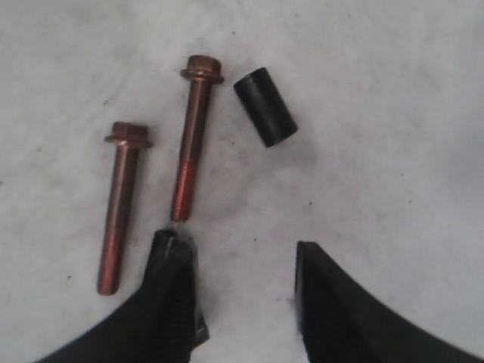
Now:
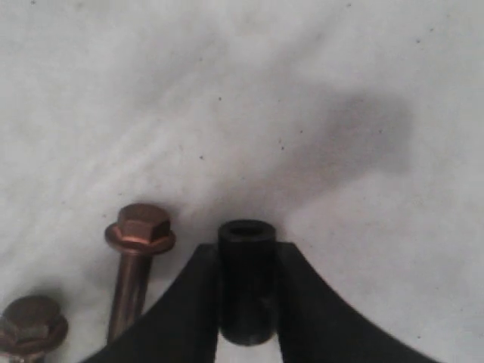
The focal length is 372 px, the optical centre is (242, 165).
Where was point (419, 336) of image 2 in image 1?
[401, 208]
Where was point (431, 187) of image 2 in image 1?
[388, 76]
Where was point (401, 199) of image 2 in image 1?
[365, 86]
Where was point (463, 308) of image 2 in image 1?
[435, 182]
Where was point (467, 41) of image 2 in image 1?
out of view
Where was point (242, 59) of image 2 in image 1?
out of view
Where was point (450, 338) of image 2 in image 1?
[429, 210]
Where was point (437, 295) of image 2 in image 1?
[410, 169]
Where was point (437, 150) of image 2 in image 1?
[387, 45]
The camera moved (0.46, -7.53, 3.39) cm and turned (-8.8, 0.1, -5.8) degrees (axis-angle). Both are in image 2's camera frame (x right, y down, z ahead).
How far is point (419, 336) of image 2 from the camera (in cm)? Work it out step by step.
In image 1: (401, 208)
Lens distortion: small
Corrected for the turn = (401, 208) rotated by (8.8, -0.1, 5.8) degrees = (397, 166)
Disparity in y = 166 - 336 = -170 px
Pixels from centre = 166 - 165 = 1 px
Depth = (focal length * move down - pixels from centre * move ahead) / disparity = (372 * (-7.53) - 1 * 3.39) / (-170) = (-2801.16 - 3.39) / (-170) = -2804.55 / (-170) = 16.5 cm
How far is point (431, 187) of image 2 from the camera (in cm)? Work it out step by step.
In image 1: (388, 76)
Lens distortion: small
Corrected for the turn = (388, 76) rotated by (8.8, -0.1, 5.8) degrees = (406, 29)
Disparity in y = 29 - 187 = -158 px
Pixels from centre = 29 - 165 = -136 px
Depth = (focal length * move down - pixels from centre * move ahead) / disparity = (372 * (-7.53) - (-136) * 3.39) / (-158) = (-2801.16 - (-461.04)) / (-158) = -2340.12 / (-158) = 14.8 cm
